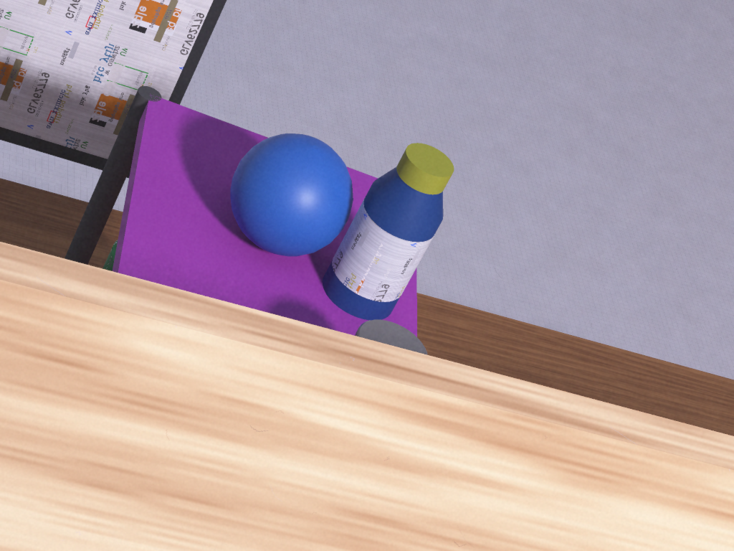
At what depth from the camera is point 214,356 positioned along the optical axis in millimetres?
755

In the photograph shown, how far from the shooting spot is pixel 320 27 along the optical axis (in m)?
3.555

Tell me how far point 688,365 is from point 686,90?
83.5cm

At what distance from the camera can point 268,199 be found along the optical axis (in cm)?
126.4

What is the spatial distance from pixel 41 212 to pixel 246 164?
1.785 ft

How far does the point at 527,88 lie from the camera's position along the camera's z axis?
12.095ft

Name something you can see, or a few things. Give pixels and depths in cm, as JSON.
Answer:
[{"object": "ball", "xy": [291, 194], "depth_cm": 126.1}]

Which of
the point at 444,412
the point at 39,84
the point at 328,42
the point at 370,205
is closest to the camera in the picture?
the point at 444,412

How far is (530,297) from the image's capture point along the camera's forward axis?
3.201 metres

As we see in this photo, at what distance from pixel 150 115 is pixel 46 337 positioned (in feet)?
2.093

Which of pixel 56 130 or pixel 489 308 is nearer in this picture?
pixel 56 130

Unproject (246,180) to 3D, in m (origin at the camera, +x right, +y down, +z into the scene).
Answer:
(-0.069, -0.054, 1.273)

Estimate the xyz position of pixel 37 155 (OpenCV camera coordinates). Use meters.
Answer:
(-0.440, -0.160, 2.967)

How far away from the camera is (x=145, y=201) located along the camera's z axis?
4.250 ft

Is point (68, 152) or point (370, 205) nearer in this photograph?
point (370, 205)

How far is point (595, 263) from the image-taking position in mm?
3347

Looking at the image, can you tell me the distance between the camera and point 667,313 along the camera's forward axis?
3322 millimetres

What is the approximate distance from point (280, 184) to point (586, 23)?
277.3 centimetres
